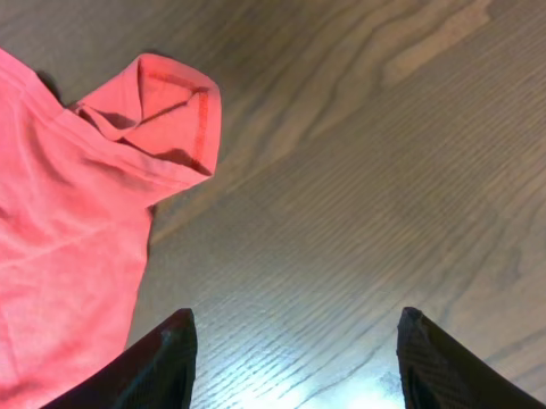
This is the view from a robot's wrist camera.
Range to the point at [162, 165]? Approximately 28.1cm
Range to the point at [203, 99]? Approximately 28.1cm
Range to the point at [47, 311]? Approximately 28.3cm
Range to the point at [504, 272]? Approximately 27.2cm
